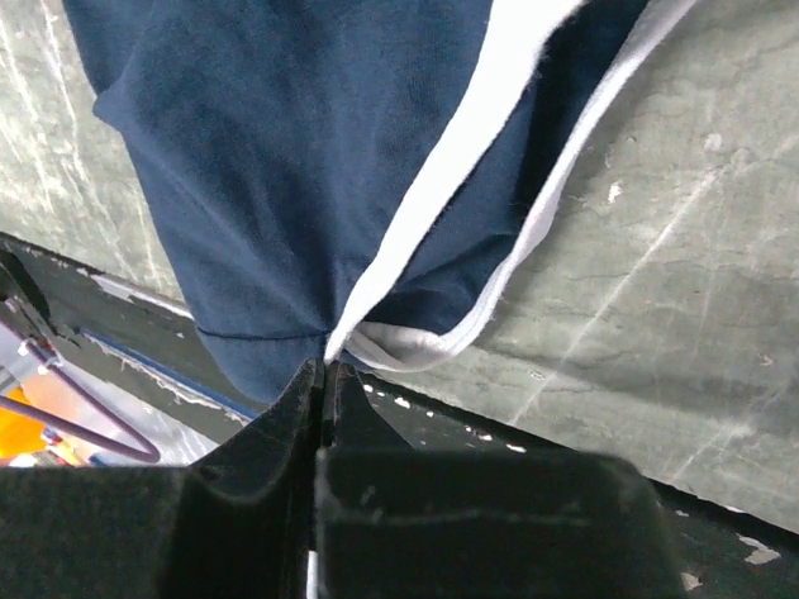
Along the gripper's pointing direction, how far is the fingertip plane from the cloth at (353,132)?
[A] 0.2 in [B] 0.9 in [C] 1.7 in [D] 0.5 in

[B] 0.9 in

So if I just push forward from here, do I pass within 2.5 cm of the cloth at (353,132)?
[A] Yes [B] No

[B] No

